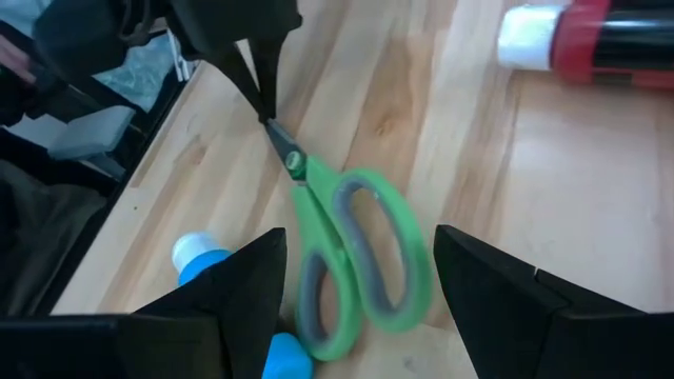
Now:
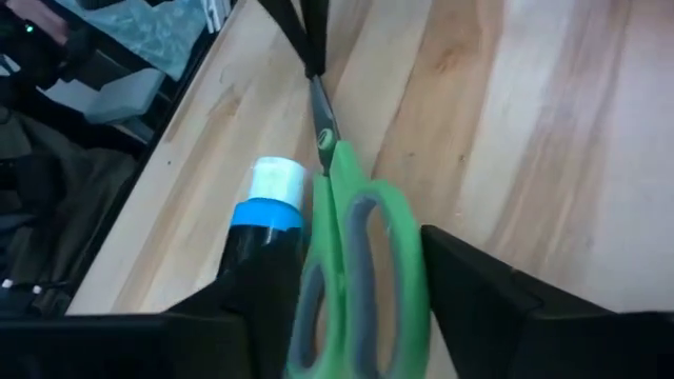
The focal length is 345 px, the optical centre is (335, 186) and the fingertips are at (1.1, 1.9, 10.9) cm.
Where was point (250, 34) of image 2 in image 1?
[216, 87]
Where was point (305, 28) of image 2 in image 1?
[259, 86]
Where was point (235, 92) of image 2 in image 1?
[201, 141]
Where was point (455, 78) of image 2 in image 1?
[391, 140]
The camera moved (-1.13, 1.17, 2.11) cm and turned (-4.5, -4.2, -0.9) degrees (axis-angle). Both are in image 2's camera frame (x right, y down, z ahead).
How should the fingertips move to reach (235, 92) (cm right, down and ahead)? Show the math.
In image 1: (201, 141)
Lens distortion: small
With the camera's turn undone = (201, 141) rotated by (4.5, 4.2, 0.9) degrees = (229, 113)
Shift in y = 113 - 92 = 21 px
Pixels from centre = 113 - 186 = -73 px
Depth = (focal length * move down - pixels from centre * move ahead) / shift = (345 * 1.17 - (-73) * 2.11) / 21 = (403.65 - (-154.03)) / 21 = 557.68 / 21 = 26.6 cm
Right of the camera = (x - centre x) * depth / focal length = (235 - 335) * 26.6 / 345 = -7.7 cm
Down from the camera = (y - centre y) * depth / focal length = (92 - 186) * 26.6 / 345 = -7.2 cm
From the fingertips = (right, down, depth) - fingertips = (-7.7, -7.2, 26.6) - (1.1, 1.9, 10.9) = (-8.8, -9.1, 15.7) cm
Between the fingers? no
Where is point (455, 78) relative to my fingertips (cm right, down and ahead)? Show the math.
In image 1: (391, 140)
Lens distortion: small
With the camera's turn undone = (391, 140) rotated by (4.5, 4.2, 0.9) degrees = (419, 112)
Shift in x = 419 - 455 = -36 px
Pixels from centre = 419 - 335 = 84 px
Depth = (focal length * move right - pixels from centre * move ahead) / shift = (345 * (-1.13) - 84 * 2.11) / (-36) = (-389.85 - 177.24) / (-36) = -567.09 / (-36) = 15.8 cm
Right of the camera = (x - centre x) * depth / focal length = (455 - 335) * 15.8 / 345 = 5.5 cm
Down from the camera = (y - centre y) * depth / focal length = (78 - 186) * 15.8 / 345 = -4.9 cm
From the fingertips = (right, down, depth) - fingertips = (5.5, -4.9, 15.8) - (1.1, 1.9, 10.9) = (4.4, -6.8, 4.9) cm
Between the fingers? no
